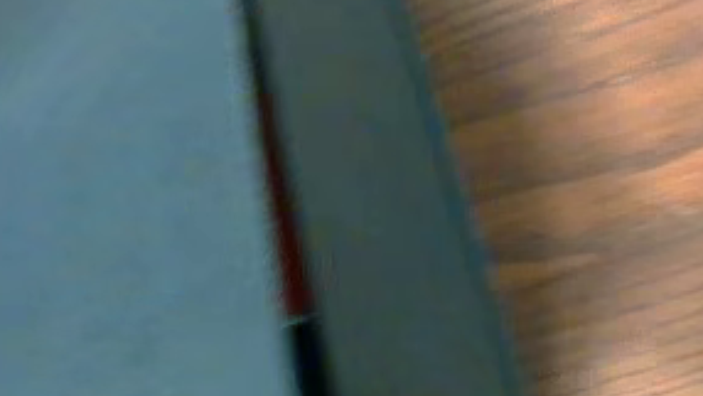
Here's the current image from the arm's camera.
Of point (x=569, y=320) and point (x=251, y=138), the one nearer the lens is point (x=251, y=138).
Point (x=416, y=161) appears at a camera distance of 20.6 cm.
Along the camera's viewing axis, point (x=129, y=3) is 18.1 cm out.
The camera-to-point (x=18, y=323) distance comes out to 16.5 cm.
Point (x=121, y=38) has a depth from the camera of 17.9 cm.
